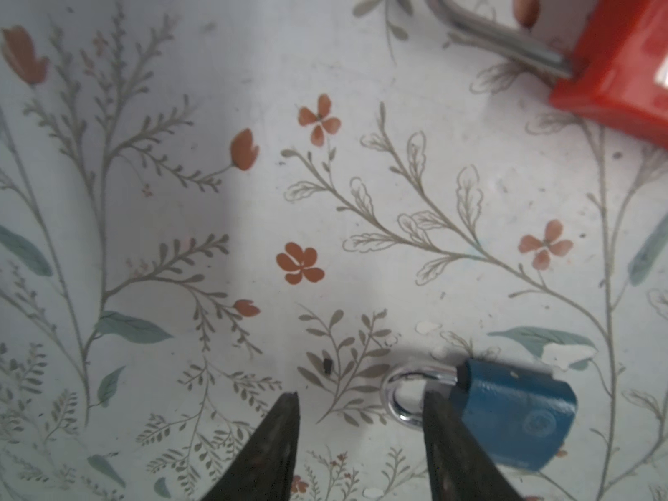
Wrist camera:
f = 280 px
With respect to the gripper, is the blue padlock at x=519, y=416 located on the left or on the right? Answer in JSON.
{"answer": "right"}
